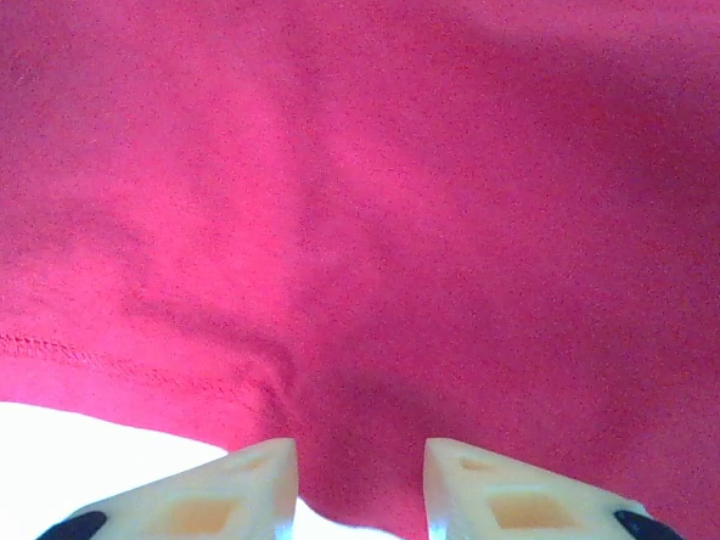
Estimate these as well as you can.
Relative to the camera, the spot at <265, 249> sits at a depth of 127 millimetres.
The spot at <88, 335> appears at a camera distance of 124 millimetres.
Straight-line distance, the spot at <290, 477> to the spot at <88, 335>: 74 millimetres.
Between the spot at <545, 473> and the spot at <281, 364>, the one more in the foreground is the spot at <545, 473>.
The z-distance from the camera to the spot at <102, 440> is 124 millimetres.
Straight-line distance, the spot at <265, 249> to the spot at <281, 364>: 31 millimetres.
The distance from the camera to the spot at <290, 477> is 84 millimetres.
